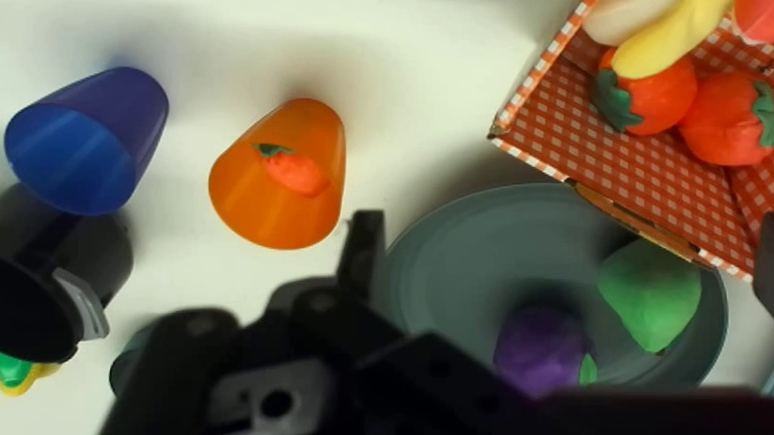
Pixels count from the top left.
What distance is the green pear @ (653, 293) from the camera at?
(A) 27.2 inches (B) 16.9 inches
B
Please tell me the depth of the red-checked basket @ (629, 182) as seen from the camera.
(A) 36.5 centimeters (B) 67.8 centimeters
A
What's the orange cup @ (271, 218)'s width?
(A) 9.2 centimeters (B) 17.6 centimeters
A
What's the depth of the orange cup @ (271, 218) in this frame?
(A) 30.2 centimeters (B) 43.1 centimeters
B
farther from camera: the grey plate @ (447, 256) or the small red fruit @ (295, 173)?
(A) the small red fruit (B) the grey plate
B
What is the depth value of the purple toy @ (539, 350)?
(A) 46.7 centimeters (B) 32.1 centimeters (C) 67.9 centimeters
A
